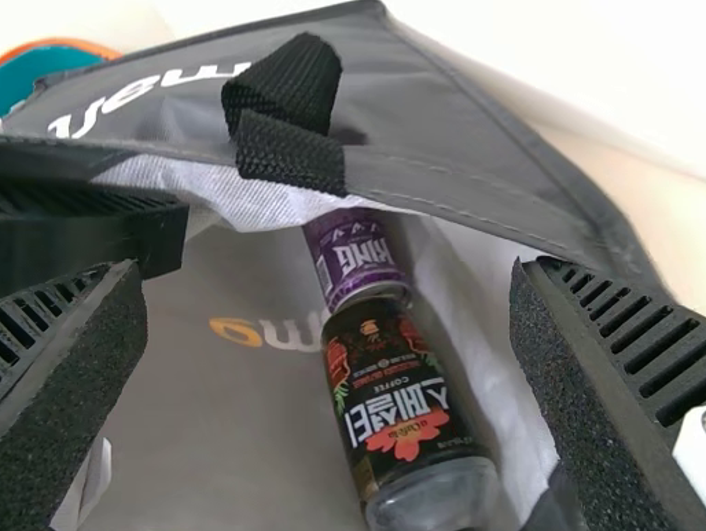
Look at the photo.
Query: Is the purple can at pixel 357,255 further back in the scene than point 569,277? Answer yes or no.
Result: Yes
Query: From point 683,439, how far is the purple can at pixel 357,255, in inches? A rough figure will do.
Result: 11 inches
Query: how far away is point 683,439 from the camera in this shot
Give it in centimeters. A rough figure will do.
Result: 6 centimeters
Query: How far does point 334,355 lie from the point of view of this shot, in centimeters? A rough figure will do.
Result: 31 centimeters
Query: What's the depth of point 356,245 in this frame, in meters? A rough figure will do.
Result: 0.34 meters
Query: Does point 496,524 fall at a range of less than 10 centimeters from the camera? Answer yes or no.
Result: No
